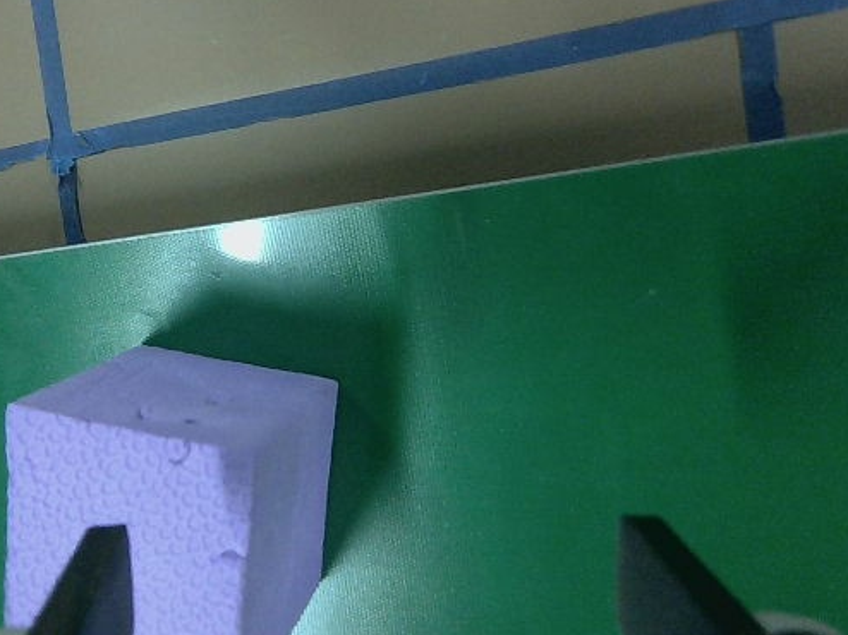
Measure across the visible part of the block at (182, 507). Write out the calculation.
True size ≈ 8.0 cm
Endpoints: (9, 492), (322, 520)
Size in pixels = √((322 − 9)² + (520 − 492)²) = 314 px
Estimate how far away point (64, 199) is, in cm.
31.4
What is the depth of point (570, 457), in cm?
19.9
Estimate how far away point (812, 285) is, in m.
0.180
